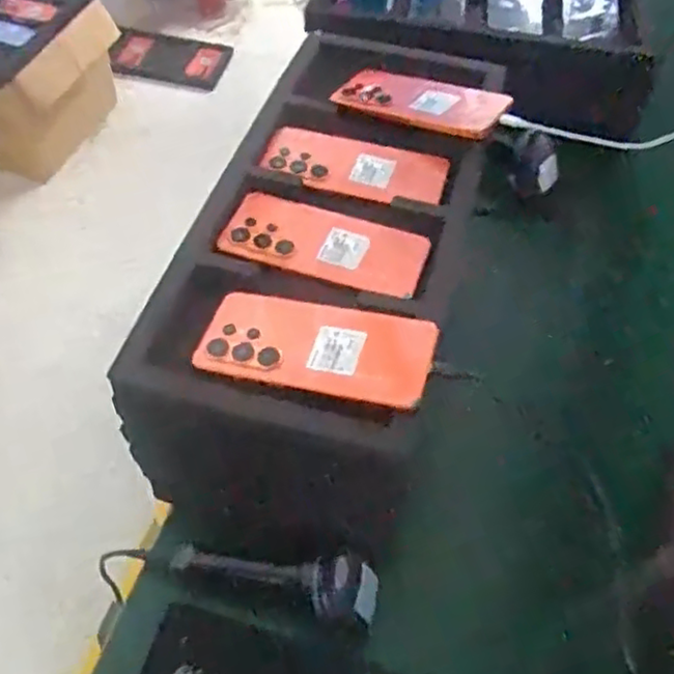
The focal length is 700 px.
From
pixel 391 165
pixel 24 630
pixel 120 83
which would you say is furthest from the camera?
pixel 120 83

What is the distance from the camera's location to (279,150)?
0.654 meters

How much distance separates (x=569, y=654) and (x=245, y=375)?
35.4 centimetres

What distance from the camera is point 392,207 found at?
617 millimetres

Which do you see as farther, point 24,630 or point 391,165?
point 24,630

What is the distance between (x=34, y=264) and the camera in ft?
5.777

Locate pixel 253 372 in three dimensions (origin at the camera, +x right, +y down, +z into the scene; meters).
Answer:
(-0.059, 0.025, 0.497)

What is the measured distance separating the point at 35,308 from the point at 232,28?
1.155m

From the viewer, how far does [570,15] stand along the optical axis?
983 mm

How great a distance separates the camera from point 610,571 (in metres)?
0.581

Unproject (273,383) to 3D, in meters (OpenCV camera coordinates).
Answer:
(-0.045, 0.032, 0.492)

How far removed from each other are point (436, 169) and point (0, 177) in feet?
5.075

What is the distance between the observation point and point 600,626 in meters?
0.575

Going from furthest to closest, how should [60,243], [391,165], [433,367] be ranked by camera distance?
[60,243]
[391,165]
[433,367]

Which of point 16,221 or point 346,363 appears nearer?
point 346,363

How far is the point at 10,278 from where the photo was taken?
5.663 feet

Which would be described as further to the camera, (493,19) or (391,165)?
(493,19)

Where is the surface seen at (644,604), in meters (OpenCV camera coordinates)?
(0.253, 0.220, 0.577)

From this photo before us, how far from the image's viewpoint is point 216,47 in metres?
2.223

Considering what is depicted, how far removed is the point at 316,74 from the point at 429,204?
22.1 cm

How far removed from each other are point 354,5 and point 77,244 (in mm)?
1083

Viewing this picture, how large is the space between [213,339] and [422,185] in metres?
0.242

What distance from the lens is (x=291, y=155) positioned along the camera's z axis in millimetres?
651
